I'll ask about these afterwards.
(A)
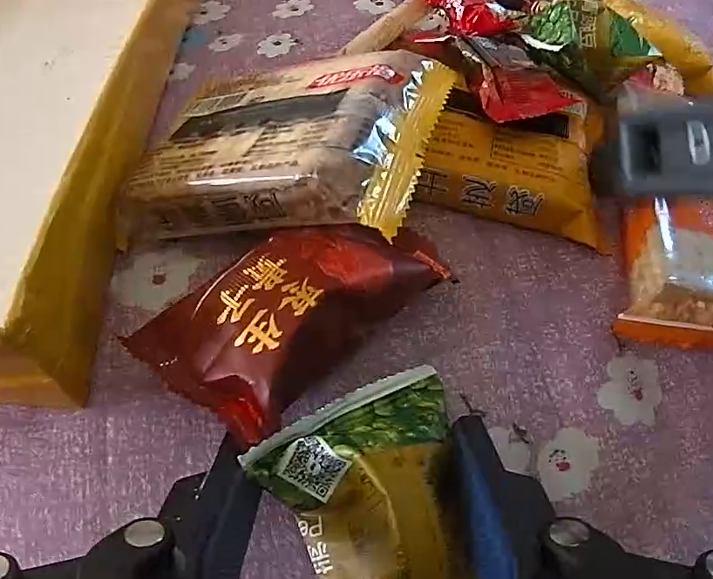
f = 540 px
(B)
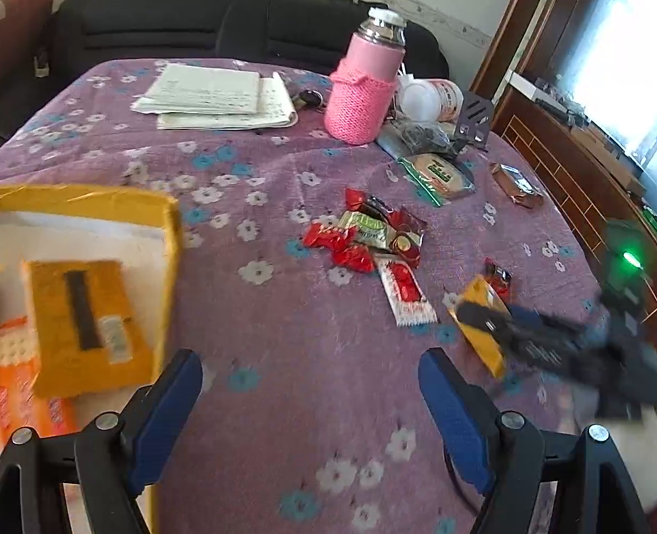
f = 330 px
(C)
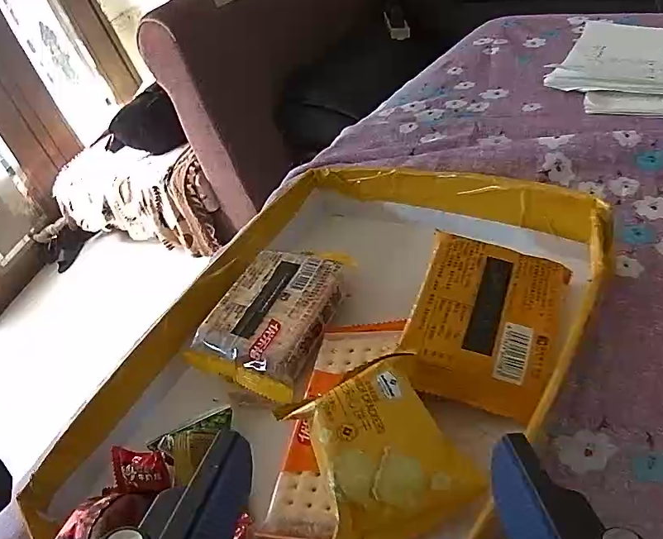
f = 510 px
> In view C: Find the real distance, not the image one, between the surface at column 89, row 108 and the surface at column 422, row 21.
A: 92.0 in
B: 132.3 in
A
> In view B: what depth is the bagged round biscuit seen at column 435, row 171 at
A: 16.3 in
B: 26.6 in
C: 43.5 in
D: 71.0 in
A
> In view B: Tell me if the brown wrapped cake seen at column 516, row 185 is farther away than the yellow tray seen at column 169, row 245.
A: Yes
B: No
A
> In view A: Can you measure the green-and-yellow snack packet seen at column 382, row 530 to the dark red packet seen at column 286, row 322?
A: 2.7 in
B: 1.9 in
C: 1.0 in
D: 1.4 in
B
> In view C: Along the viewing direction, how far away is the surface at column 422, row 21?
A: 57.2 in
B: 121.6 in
A
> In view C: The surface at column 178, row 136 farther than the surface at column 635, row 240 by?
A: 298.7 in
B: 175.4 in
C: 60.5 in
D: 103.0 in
C
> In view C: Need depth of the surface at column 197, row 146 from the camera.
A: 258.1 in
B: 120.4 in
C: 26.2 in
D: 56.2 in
D
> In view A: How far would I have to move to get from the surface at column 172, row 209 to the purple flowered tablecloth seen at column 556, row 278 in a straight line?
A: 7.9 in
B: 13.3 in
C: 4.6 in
C
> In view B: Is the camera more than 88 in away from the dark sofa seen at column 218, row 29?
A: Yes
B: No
B
